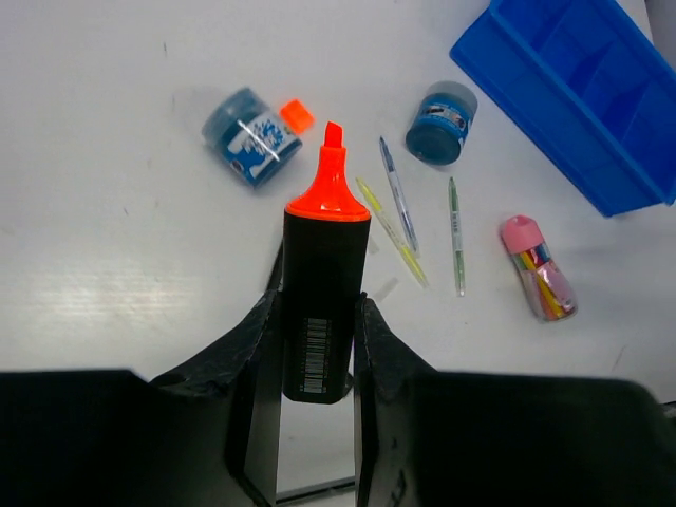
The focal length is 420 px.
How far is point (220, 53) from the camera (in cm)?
42.5
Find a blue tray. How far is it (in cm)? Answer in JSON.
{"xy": [568, 68], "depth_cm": 61.2}
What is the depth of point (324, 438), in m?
0.401
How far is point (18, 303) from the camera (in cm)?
33.0
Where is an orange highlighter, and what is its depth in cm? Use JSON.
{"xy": [327, 222], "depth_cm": 12.6}
